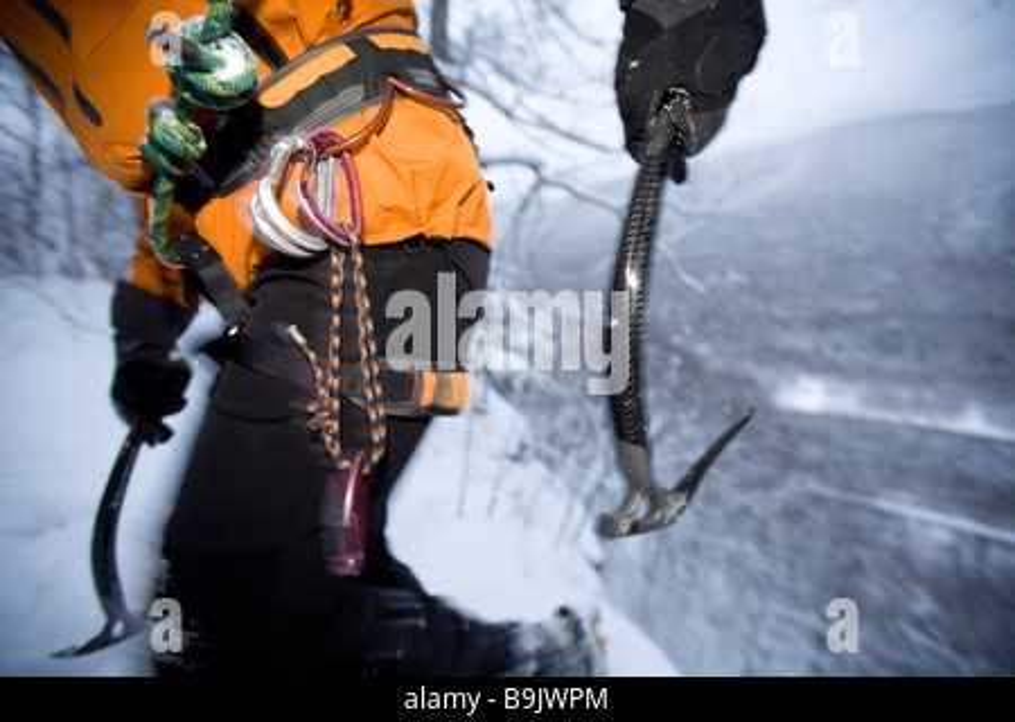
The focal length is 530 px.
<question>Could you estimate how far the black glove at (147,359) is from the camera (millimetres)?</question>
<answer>951 millimetres</answer>
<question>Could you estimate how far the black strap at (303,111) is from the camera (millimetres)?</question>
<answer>577 millimetres</answer>
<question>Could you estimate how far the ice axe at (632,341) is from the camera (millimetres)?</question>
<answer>570 millimetres</answer>
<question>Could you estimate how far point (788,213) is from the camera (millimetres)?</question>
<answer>1345 millimetres</answer>
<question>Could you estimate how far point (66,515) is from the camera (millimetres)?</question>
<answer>1169 millimetres</answer>
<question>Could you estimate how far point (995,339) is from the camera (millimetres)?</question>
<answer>1162 millimetres</answer>
